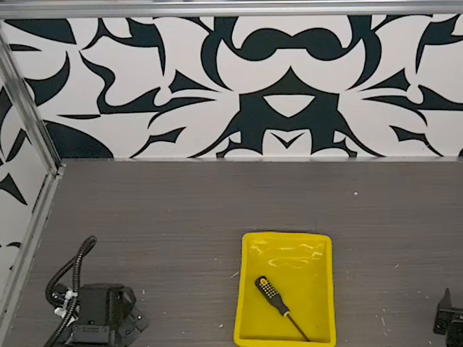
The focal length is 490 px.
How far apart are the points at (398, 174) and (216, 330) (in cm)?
60.4
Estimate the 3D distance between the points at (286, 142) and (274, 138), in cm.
3.5
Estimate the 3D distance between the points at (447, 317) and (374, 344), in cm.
19.3
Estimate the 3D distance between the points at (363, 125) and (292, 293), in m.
0.471
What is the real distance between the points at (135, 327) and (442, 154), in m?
0.881
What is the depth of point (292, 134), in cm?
123.2
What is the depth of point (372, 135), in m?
1.232
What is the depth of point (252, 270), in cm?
103.5
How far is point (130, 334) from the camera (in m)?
0.798
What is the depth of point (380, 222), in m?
1.114
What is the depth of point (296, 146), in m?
1.253
